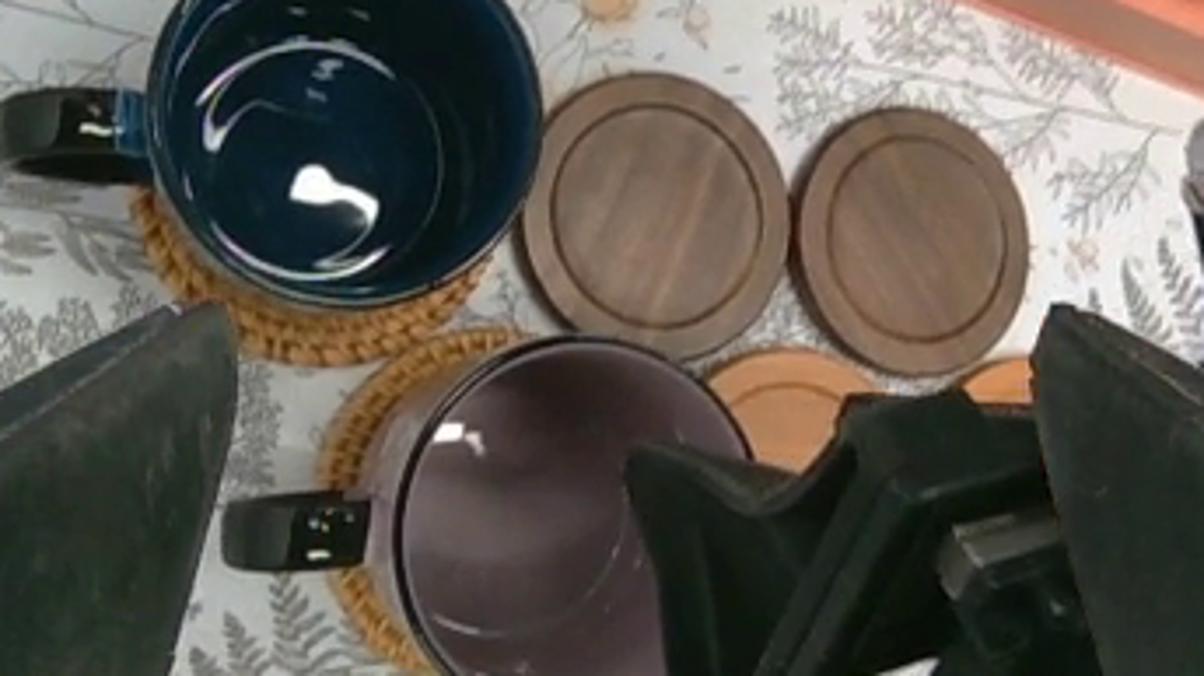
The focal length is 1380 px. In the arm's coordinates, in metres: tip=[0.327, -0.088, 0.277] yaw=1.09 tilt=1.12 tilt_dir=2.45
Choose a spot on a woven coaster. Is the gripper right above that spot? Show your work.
Woven coaster: at (274, 330)
Going straight down, the gripper lands at: (293, 407)
Offset right in the picture ≈ -0.006 m
Offset up in the picture ≈ 0.020 m
Picture right, in the arm's axes = (cos(yaw), sin(yaw)) = (cos(1.09), sin(1.09)) = (0.462, 0.887)
Picture up, in the arm's axes = (-sin(yaw), cos(yaw)) = (-0.887, 0.462)
Move = offset right * picture right + offset up * picture up = -0.006 * (0.462, 0.887) + 0.020 * (-0.887, 0.462) = (-0.021, 0.004) m
New position = tip + move = (0.327, -0.088) + (-0.021, 0.004) = (0.306, -0.084) m
Distance to move = sqrt((-0.021)^2 + 0.004^2) = 0.021 m
Lined up (within 0.02 m)? 0.021 >= 0.02, so no
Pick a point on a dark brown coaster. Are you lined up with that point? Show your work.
Dark brown coaster: at (911, 215)
Going straight down, the gripper lands at: (293, 407)
Offset right in the picture ≈ 0.195 m
Offset up in the picture ≈ 0.065 m
Picture right, in the arm's axes = (cos(yaw), sin(yaw)) = (cos(1.09), sin(1.09)) = (0.462, 0.887)
Picture up, in the arm's axes = (-sin(yaw), cos(yaw)) = (-0.887, 0.462)
Move = offset right * picture right + offset up * picture up = 0.195 * (0.462, 0.887) + 0.065 * (-0.887, 0.462) = (0.032, 0.203) m
New position = tip + move = (0.327, -0.088) + (0.032, 0.203) = (0.359, 0.115) m
Distance to move = sqrt(0.032^2 + 0.203^2) = 0.206 m
Lined up (within 0.02 m)? 0.206 >= 0.02, so no
